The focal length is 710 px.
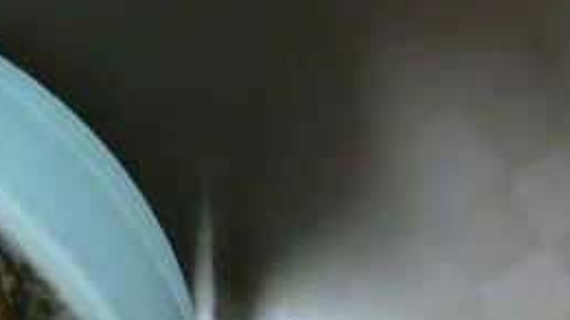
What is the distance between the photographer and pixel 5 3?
0.275 feet

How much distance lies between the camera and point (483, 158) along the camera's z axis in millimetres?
98

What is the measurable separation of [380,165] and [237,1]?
2.9 centimetres

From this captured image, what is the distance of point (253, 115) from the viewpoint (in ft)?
0.30

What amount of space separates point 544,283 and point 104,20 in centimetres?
7.1

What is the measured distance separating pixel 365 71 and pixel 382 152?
0.45 inches

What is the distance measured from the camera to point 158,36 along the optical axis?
0.09 meters

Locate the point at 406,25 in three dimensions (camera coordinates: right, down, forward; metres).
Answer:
(0.015, -0.017, 0.090)

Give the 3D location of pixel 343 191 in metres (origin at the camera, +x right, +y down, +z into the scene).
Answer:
(0.007, 0.004, 0.097)

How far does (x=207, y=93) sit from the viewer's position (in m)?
0.09

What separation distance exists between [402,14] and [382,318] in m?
0.04

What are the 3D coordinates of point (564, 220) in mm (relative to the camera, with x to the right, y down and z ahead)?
(38, 8, 102)

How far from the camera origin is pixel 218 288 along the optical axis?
0.330 feet

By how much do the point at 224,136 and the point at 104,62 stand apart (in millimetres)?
18

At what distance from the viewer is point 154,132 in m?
0.09

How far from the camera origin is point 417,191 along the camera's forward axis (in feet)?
0.32

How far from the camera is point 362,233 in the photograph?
10.0 centimetres
